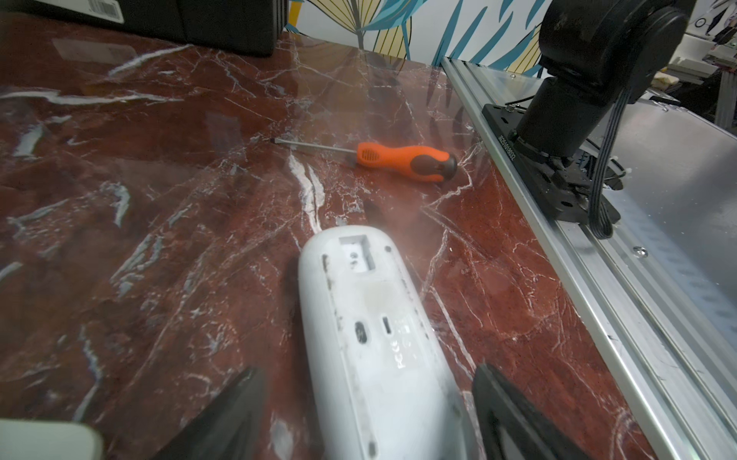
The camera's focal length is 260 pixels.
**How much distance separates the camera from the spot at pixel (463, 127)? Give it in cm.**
31.7cm

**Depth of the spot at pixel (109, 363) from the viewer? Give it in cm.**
10.3cm

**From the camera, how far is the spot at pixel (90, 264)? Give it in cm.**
12.7cm

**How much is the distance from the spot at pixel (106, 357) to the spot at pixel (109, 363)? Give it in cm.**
0.3cm

